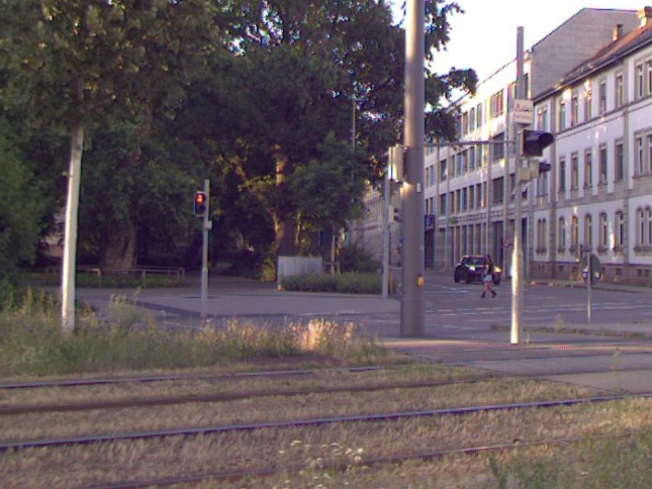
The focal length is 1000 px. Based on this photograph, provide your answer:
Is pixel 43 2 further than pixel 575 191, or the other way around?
pixel 575 191

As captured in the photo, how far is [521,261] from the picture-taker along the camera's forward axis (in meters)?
77.9

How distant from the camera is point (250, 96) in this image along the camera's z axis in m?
49.6

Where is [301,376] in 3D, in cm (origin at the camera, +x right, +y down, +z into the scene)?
(-24, 132, 1041)

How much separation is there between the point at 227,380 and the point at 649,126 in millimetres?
43514

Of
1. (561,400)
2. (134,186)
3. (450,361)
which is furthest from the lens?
(134,186)

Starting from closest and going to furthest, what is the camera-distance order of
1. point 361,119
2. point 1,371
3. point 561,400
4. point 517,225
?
1. point 561,400
2. point 1,371
3. point 361,119
4. point 517,225

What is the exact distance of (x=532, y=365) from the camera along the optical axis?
11.2 metres

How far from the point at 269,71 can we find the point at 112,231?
9.79 metres

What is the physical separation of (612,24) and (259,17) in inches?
1271

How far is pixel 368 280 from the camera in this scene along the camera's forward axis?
37860 millimetres

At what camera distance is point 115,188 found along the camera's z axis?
1476 inches

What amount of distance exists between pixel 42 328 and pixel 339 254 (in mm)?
31097

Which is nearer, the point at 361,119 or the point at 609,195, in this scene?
the point at 361,119

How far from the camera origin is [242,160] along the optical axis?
56406 mm

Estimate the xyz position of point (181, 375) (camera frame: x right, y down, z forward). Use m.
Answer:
(-1.47, 1.29, 10.34)

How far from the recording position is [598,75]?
57.1m

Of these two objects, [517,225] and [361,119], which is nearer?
[361,119]

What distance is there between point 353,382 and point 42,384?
297 cm

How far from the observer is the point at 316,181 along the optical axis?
40765 mm

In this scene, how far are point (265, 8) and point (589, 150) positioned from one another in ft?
70.5

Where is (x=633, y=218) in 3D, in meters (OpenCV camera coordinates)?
(16.23, -1.30, 51.76)

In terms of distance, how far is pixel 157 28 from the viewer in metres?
14.0
